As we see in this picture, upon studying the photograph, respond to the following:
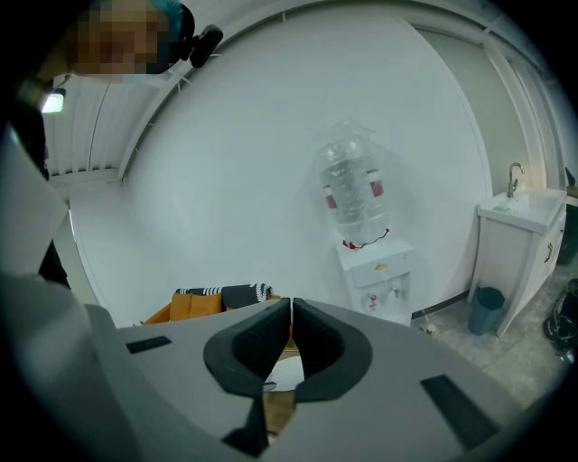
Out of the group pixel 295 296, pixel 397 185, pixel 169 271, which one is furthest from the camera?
pixel 169 271

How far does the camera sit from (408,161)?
55.2 cm

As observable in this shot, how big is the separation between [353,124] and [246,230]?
865 millimetres

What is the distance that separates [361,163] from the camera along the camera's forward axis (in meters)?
0.43

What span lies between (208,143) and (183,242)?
970mm

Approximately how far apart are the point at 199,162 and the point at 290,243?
0.97m

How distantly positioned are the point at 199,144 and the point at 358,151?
1152 millimetres

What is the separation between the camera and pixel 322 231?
79.4 cm

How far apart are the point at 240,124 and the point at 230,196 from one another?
49.7 centimetres

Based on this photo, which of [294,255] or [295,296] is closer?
[294,255]

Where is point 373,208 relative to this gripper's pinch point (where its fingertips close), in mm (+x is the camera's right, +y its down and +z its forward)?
(310, -140, 354)

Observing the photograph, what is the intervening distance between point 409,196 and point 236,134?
1132 millimetres

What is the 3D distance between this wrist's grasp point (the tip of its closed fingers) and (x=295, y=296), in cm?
98.2

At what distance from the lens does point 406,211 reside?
2.046 feet

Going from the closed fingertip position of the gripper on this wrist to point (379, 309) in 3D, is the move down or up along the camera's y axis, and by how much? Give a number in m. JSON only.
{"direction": "down", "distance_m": 0.327}

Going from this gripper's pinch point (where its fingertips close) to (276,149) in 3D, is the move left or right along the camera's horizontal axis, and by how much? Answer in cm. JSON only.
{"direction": "left", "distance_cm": 8.4}

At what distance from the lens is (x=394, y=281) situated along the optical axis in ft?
1.57

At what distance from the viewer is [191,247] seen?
3.793ft

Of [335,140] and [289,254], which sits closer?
[335,140]

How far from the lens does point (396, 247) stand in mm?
472

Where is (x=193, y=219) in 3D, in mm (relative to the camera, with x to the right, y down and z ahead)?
(-874, -111, 1053)

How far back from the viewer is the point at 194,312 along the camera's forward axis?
1.07 metres

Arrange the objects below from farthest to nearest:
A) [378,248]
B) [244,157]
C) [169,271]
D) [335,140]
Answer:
[169,271] > [244,157] > [378,248] > [335,140]

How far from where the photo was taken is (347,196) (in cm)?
48.3

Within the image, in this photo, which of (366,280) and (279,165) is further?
(279,165)

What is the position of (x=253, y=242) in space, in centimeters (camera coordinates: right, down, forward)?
(-27.6, 7.2, 94.4)

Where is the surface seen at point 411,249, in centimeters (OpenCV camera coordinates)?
(46.6, 6.8, 43.0)
